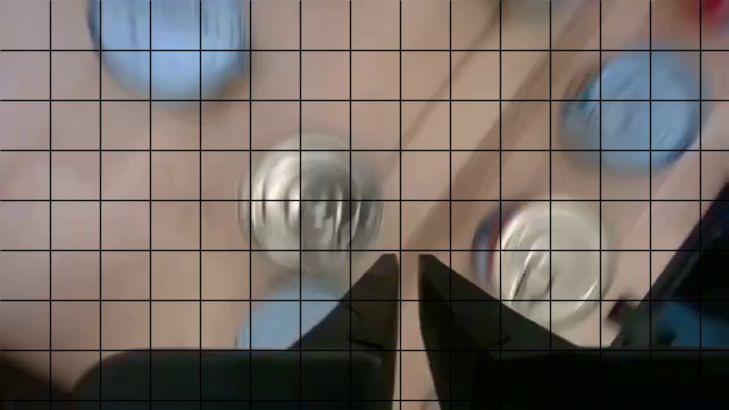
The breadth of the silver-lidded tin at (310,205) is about 0.08m.
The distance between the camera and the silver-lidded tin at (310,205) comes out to 0.22m.
